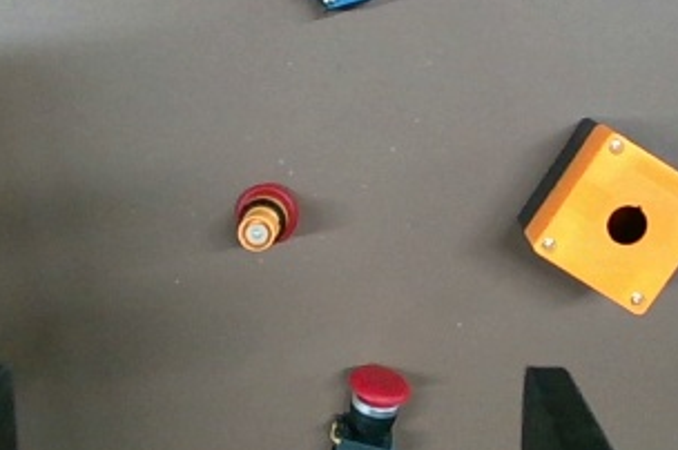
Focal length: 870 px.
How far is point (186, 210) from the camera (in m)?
0.54
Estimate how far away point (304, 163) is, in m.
0.53
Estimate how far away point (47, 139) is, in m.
0.54
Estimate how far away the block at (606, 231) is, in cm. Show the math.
Real span ≈ 7.6 cm
Edge pixels: (578, 277), (654, 157)
Span in pixels = sqrt((654 - 578)^2 + (277 - 157)^2) = 142 px
Depth = focal length * real span / span in pixels = 870 * 7.6 / 142 = 46.6 cm
